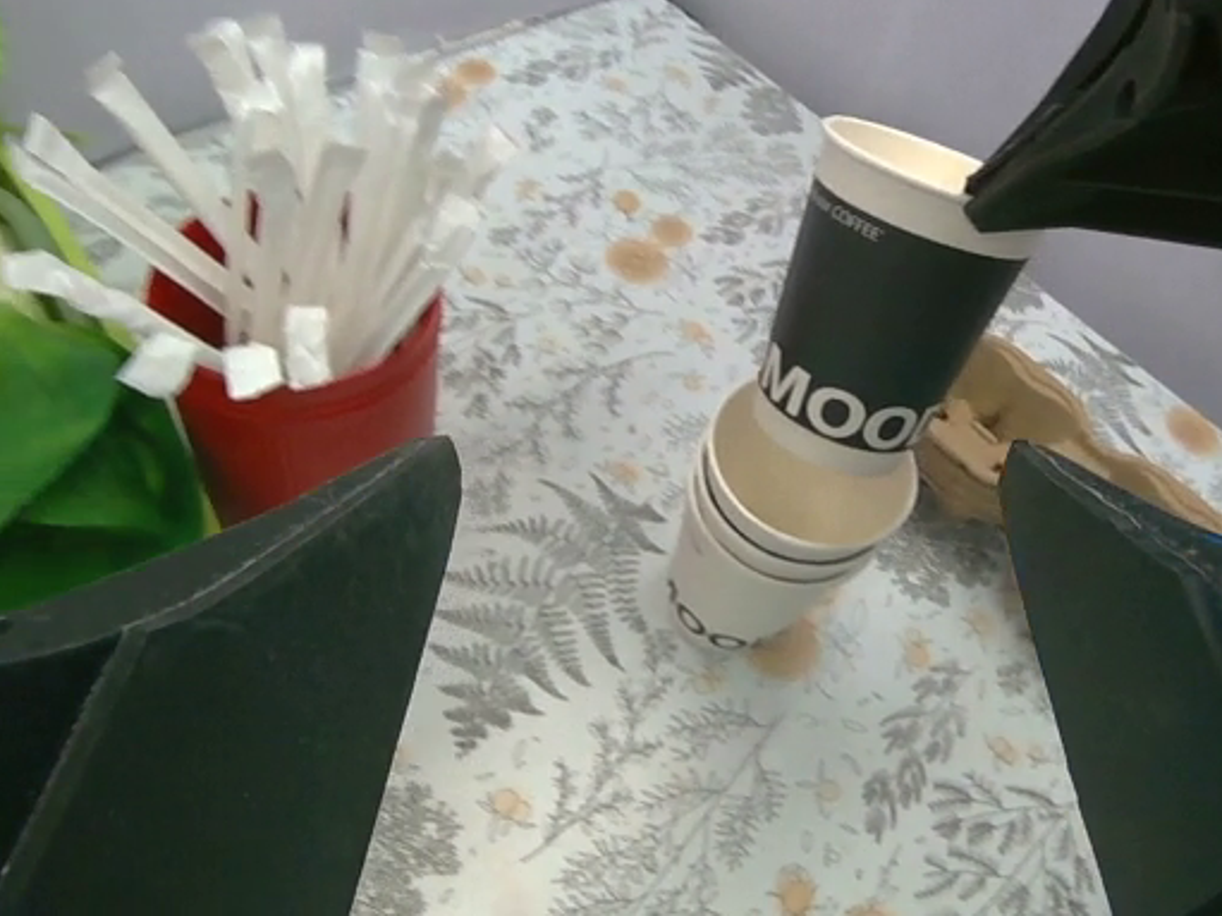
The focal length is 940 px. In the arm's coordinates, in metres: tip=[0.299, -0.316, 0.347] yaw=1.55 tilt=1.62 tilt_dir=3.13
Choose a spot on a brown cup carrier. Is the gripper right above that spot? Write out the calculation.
Brown cup carrier: pixel (1010, 400)
Where the gripper would land: (509, 911)
Error right in the picture ≈ 0.247 m
Error up in the picture ≈ 0.274 m
Picture right, in the arm's axes = (cos(yaw), sin(yaw)) = (cos(1.55), sin(1.55)) = (0.021, 1.000)
Picture up, in the arm's axes = (-sin(yaw), cos(yaw)) = (-1.000, 0.021)
Move = error right * picture right + error up * picture up = 0.247 * (0.021, 1.000) + 0.274 * (-1.000, 0.021) = (-0.269, 0.253) m
New position = tip + move = (0.299, -0.316) + (-0.269, 0.253) = (0.030, -0.063) m
Length of the move = sqrt((-0.269)^2 + 0.253^2) = 0.369 m
Lined up (within 0.02 m)? 0.369 >= 0.02, so no
